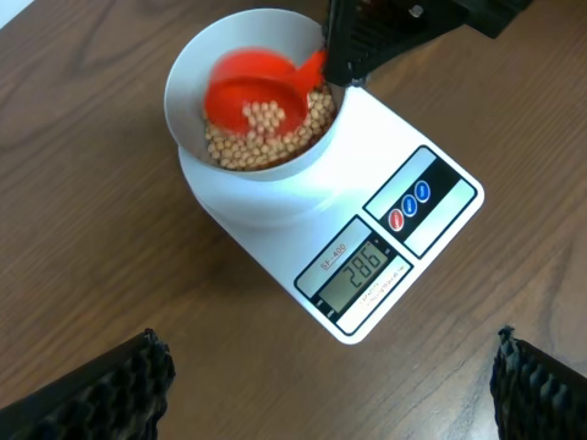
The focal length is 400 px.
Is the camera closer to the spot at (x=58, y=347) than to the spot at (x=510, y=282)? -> no
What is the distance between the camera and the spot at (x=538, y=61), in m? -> 0.31 m
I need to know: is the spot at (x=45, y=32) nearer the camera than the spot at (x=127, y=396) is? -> no
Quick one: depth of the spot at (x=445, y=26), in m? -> 0.17 m
